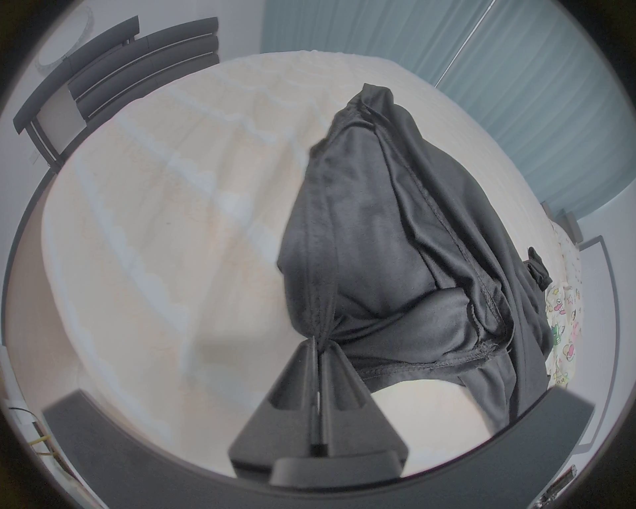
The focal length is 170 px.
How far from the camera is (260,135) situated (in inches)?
5.32

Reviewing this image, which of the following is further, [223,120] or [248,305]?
[223,120]

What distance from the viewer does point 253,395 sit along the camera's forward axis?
74 millimetres

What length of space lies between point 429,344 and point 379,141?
0.650 ft

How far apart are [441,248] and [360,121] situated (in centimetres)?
16.5

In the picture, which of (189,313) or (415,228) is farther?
(415,228)

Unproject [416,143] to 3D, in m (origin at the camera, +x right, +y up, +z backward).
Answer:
(0.106, 0.117, -0.147)

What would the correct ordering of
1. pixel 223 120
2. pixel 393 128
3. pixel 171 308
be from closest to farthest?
1. pixel 171 308
2. pixel 223 120
3. pixel 393 128

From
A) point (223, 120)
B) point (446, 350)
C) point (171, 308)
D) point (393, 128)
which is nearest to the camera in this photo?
point (171, 308)

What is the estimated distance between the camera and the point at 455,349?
4.07 inches

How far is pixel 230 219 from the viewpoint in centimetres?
10.2

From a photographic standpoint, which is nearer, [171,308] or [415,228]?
[171,308]

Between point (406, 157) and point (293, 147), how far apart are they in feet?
0.381

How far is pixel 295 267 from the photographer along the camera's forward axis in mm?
97

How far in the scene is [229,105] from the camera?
0.478 feet

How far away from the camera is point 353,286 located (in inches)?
3.99

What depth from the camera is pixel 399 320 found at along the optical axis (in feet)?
0.329

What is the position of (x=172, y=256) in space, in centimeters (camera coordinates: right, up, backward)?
(-8.8, -0.1, -8.6)

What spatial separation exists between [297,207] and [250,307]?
70 mm

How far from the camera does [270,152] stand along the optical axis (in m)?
0.129

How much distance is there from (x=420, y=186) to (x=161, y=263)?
0.221 metres

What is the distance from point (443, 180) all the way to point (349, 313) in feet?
0.540

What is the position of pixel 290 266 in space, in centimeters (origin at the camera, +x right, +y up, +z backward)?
(-1.5, -0.7, -9.7)
